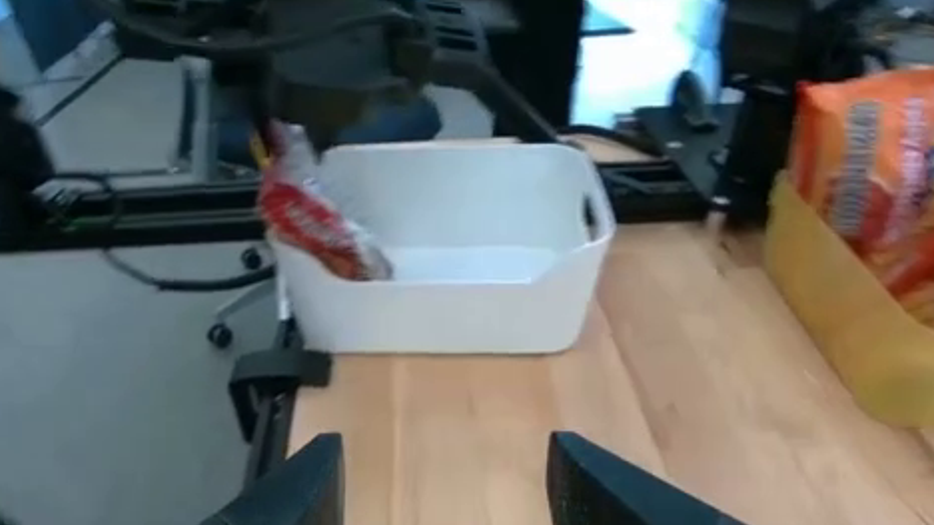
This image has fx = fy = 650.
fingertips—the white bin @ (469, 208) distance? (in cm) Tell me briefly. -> Close to 40.3 centimetres.
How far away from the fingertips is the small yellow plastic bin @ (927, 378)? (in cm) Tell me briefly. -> 32.0 centimetres away.
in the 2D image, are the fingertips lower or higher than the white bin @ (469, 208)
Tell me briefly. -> The fingertips are lower in the 2D image.
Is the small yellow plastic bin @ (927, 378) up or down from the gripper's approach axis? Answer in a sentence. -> It's down in the gripper's frame.
